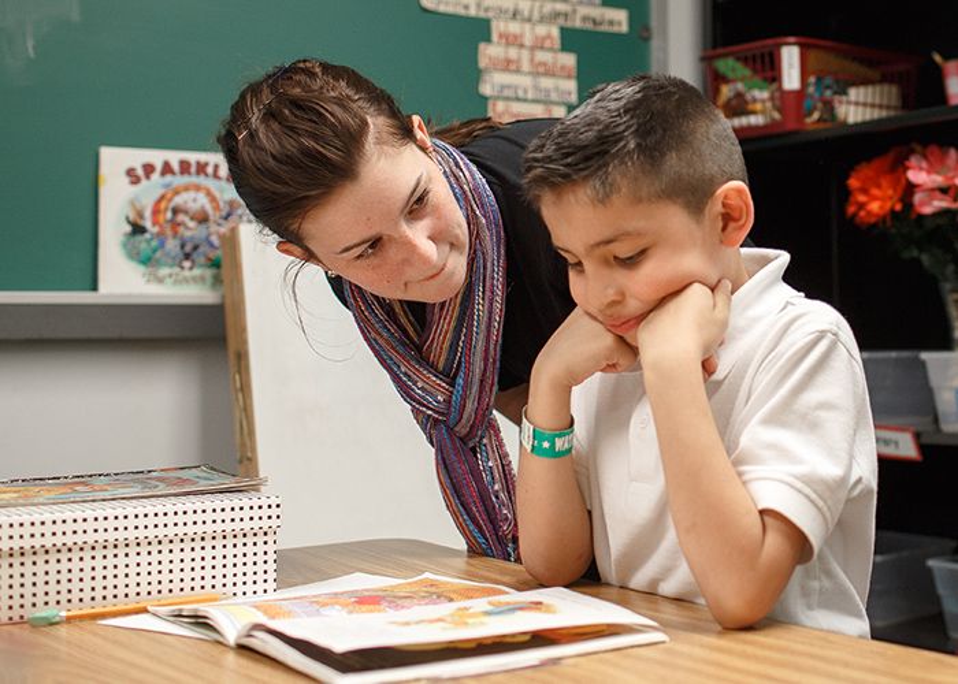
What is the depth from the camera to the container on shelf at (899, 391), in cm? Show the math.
Edge pixels: (900, 351), (900, 426)
Physical size across the view ≈ 14.9 cm
Size in the image = 426 - 351 = 75 px
Focal length ≈ 1280 px
Distance from the camera = focal length × physical size / size in the image = 1280 × 14.9 / 75 = 254.3 cm
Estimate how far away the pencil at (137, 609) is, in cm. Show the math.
Edge pixels: (27, 620), (221, 599)
Physical size across the view ≈ 16.8 cm
Size in the image = √((221 - 27)² + (620 - 599)²) = 195 px
Distance from the camera = focal length × physical size / size in the image = 1280 × 16.8 / 195 = 110.3 cm
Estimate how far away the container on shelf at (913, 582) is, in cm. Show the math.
Edge pixels: (887, 531), (887, 628)
Physical size across the view ≈ 19.7 cm
Size in the image = 628 - 531 = 97 px
Distance from the camera = focal length × physical size / size in the image = 1280 × 19.7 / 97 = 260.0 cm
